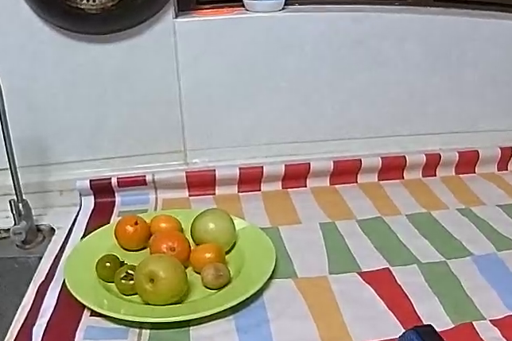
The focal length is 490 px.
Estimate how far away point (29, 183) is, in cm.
69.4
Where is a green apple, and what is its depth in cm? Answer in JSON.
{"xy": [160, 278], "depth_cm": 43.1}
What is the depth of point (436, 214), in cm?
57.8
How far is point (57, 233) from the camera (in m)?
0.627
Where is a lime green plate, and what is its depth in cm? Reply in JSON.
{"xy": [249, 260], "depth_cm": 50.3}
